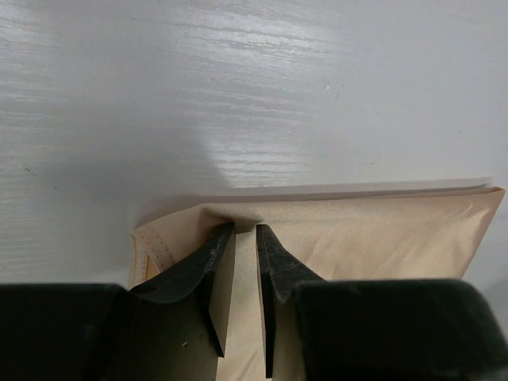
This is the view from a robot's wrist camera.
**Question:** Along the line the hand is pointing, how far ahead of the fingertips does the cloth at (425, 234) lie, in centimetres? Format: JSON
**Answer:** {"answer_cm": 3.3}

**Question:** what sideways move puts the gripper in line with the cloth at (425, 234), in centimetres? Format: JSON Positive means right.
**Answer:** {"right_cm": 12.5}

